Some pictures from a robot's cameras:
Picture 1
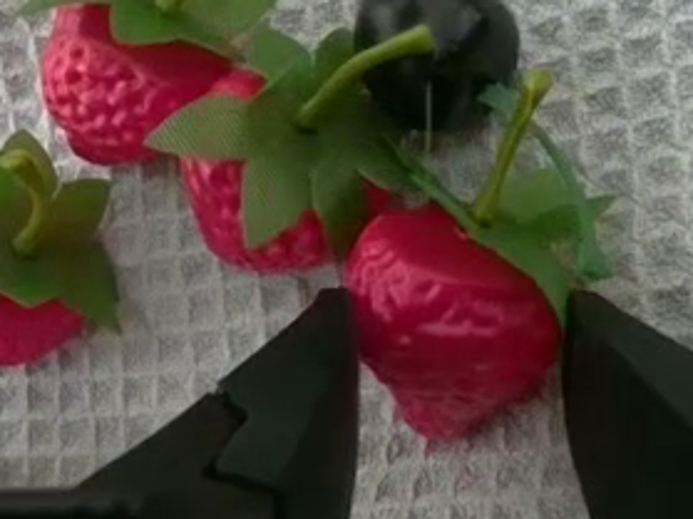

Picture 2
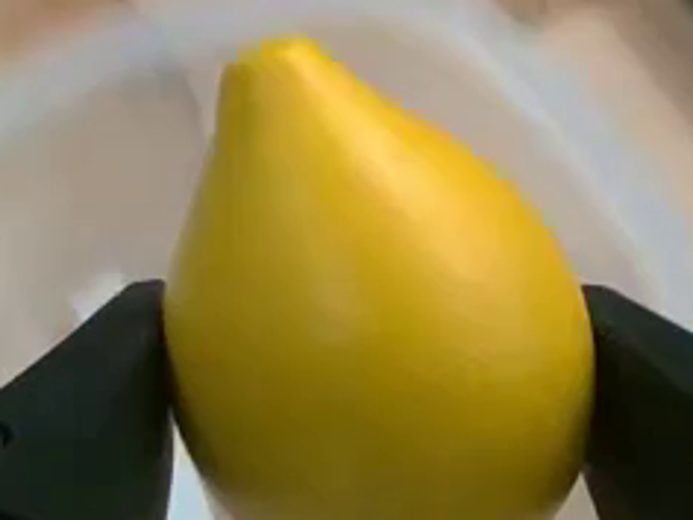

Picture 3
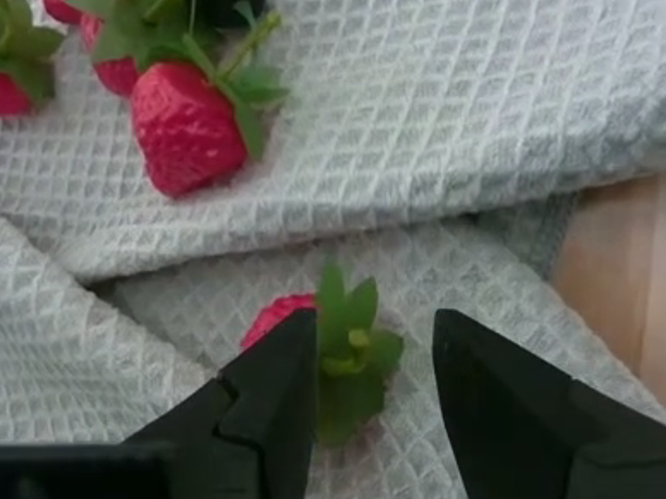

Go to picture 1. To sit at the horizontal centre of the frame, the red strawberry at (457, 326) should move left.
